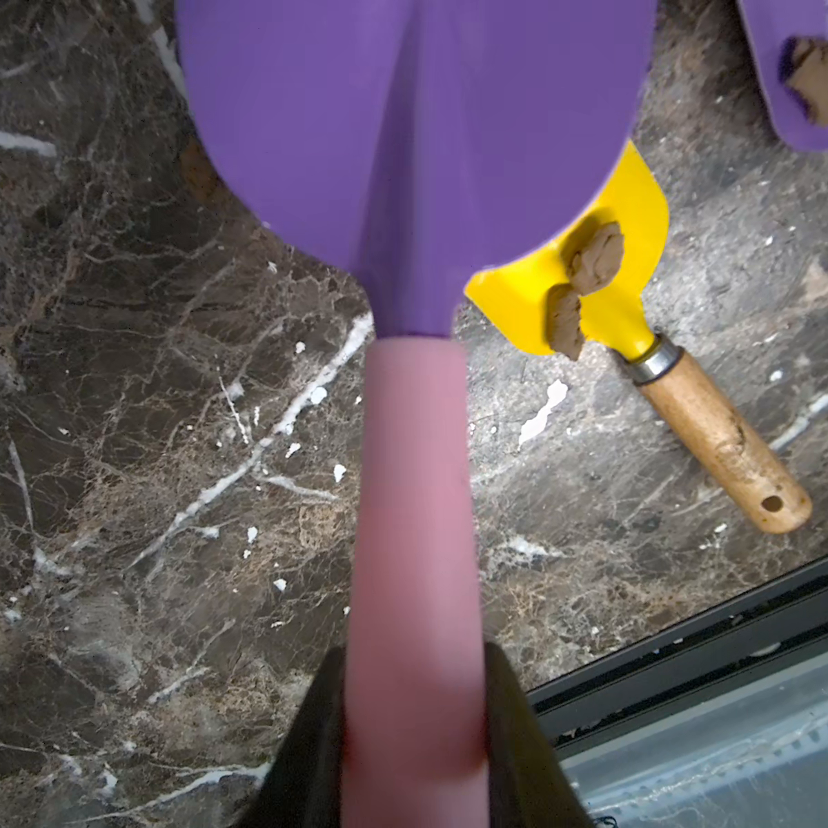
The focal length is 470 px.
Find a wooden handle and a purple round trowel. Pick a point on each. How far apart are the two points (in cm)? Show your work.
Wooden handle: pixel (684, 395), depth ≈ 17.3 cm
Purple round trowel: pixel (412, 130), depth ≈ 7.3 cm
Difference across the image ≈ 11.0 cm
Depth difference = 17.3 − 7.3 = 10.0 cm
Total distance = √(difference across the image² + depth difference²) = √(11.0² + 10.0²) = 14.9 cm
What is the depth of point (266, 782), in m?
0.063
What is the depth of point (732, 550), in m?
0.224
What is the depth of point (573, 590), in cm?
23.4
